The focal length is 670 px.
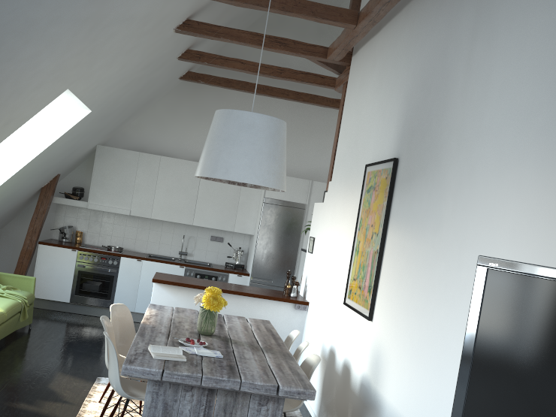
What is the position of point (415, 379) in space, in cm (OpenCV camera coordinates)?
(78, 97, 376)

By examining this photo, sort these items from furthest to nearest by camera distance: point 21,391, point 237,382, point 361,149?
point 361,149 → point 21,391 → point 237,382

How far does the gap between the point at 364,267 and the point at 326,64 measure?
3.10 m

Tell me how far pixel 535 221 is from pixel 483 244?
46 centimetres

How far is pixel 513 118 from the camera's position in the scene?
10.2 feet

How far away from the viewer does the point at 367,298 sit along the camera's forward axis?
4.90 m

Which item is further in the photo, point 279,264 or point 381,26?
point 279,264

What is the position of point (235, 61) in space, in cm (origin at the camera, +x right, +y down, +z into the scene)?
(-53, -182, 831)

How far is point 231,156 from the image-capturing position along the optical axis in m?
4.70

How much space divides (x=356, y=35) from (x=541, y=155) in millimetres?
3559

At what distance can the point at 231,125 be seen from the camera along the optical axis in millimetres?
4753

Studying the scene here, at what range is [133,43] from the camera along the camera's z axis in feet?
20.6

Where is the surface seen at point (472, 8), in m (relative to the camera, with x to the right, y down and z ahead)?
(1.12, -1.15, 3.89)

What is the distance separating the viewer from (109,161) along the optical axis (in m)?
9.39

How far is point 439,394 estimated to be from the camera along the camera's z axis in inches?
134

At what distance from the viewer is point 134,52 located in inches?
260

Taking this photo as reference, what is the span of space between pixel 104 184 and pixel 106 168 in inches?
8.8

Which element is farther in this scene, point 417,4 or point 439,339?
point 417,4

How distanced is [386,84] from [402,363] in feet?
8.03

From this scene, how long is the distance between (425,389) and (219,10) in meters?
5.45

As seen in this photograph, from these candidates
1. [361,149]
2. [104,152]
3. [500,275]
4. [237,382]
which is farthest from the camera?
[104,152]

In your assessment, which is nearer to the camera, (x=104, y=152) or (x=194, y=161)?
(x=104, y=152)

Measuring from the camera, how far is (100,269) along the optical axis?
9.06 meters
